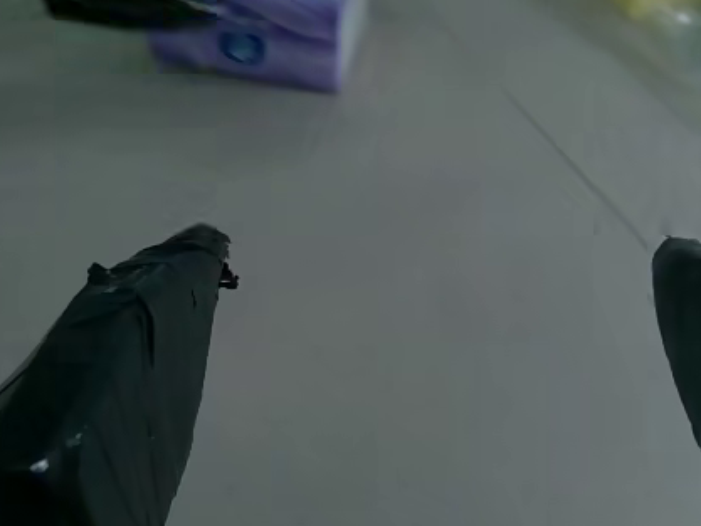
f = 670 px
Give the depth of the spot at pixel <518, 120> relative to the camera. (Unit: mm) The camera is 367 mm from the spot at pixel <518, 120>.
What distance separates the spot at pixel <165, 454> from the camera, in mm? Around 78 mm.
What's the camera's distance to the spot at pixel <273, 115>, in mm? Somewhere near 368 mm.
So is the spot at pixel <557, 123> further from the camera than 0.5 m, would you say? No.
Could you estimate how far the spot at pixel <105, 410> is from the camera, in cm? Its depth is about 6.2 cm.
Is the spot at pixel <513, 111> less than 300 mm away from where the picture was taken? No.
